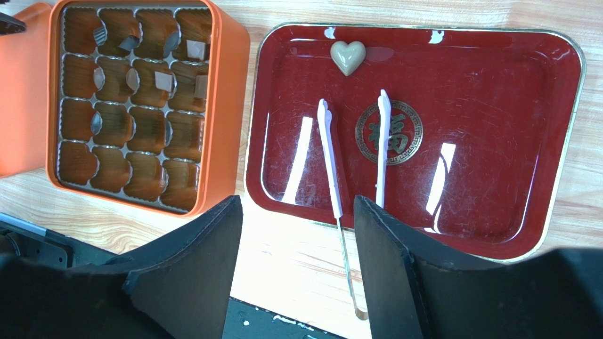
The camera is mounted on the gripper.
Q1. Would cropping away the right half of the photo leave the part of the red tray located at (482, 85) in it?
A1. No

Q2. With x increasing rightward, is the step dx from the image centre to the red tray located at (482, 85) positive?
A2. Yes

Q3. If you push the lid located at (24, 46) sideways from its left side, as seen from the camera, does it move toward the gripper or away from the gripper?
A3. Toward the gripper

